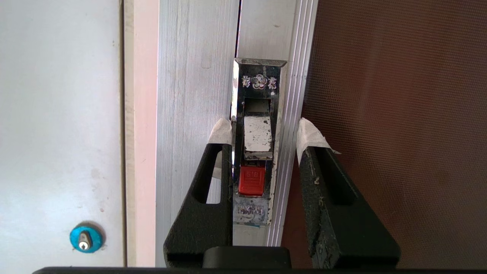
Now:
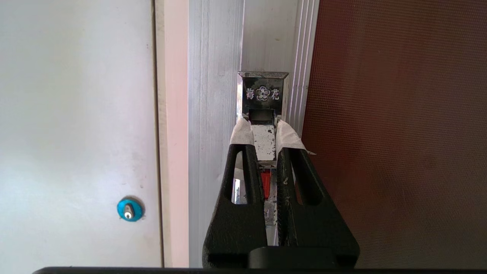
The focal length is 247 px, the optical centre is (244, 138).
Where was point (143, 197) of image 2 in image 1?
[103, 222]
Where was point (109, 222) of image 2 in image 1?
[59, 254]
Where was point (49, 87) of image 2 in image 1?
out of view
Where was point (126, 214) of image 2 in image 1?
[81, 244]
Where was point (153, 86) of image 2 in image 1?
[120, 88]
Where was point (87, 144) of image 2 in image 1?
[32, 158]
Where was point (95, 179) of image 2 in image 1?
[42, 202]
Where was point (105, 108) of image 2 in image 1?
[57, 113]
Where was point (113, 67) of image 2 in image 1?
[69, 63]
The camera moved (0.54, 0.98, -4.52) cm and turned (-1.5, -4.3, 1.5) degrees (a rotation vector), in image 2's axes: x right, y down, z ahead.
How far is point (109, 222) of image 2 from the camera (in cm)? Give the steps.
Same point in image 1: (59, 254)
Lens distortion: small
Without the rotation = (59, 254) rotated by (1.5, 4.3, -1.5) degrees = (91, 245)
Parallax in y = 245 - 222 = 23 px
Pixels from centre = 245 - 138 = 107 px
Depth = (focal length × move down - pixels from centre × move ahead) / parallax = (247 × 0.98 - 107 × (-4.52)) / 23 = (242.06 - (-483.64)) / 23 = 725.7 / 23 = 31.6 cm
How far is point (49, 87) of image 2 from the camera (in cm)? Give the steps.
Same point in image 1: out of view, so can't triangulate
Depth by eye ≈ 26.5 cm
